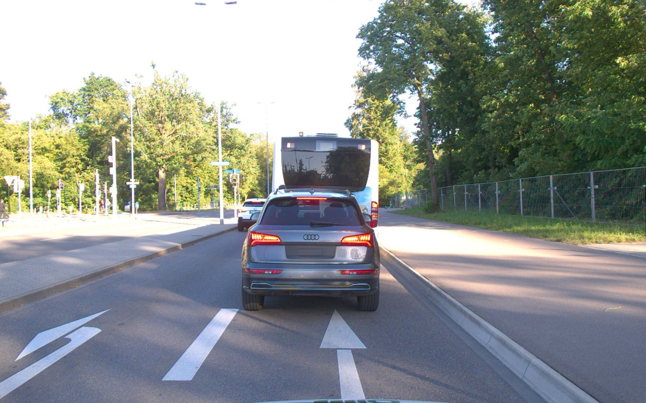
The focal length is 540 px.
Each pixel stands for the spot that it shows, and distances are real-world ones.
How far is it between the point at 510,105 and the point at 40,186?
2850 inches

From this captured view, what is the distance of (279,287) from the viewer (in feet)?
22.2

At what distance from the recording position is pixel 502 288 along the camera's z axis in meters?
8.13

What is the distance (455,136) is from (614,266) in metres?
38.9

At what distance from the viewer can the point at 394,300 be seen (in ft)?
27.2

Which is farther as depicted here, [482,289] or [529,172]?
[529,172]

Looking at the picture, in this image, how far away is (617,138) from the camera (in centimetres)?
2034

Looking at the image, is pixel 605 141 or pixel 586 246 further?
pixel 605 141

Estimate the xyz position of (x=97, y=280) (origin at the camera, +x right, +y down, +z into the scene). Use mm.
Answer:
(-4341, 1473, 10202)

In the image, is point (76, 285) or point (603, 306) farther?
point (76, 285)

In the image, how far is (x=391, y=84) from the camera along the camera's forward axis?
1496 inches

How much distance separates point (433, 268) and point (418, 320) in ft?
12.1

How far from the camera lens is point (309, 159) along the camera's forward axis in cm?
1259

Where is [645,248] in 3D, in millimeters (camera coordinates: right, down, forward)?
(7366, 1118, 12608)

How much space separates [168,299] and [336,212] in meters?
3.12

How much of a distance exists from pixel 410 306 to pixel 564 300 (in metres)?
2.07

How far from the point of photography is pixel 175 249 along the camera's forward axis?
1612 cm

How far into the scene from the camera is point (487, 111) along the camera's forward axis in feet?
118

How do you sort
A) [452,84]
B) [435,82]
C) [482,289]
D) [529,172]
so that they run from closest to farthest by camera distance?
[482,289], [529,172], [435,82], [452,84]

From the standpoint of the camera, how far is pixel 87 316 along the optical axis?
7.02 metres

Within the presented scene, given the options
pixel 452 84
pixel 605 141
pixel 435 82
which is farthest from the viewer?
pixel 452 84

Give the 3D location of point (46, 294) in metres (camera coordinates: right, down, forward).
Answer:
(-4.33, 1.41, 8.36)

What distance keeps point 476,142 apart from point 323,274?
103ft
